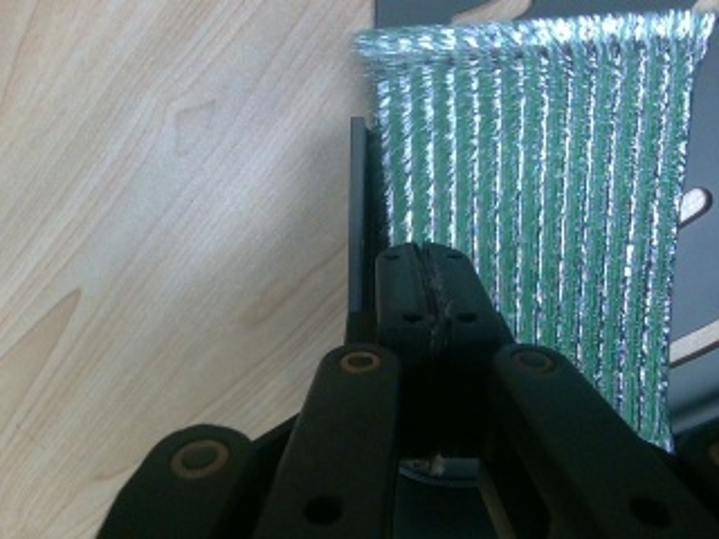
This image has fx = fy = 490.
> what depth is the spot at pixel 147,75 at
0.161m.
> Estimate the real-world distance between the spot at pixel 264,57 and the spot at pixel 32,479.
Close to 0.186m.
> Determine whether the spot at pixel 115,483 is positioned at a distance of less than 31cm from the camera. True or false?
True
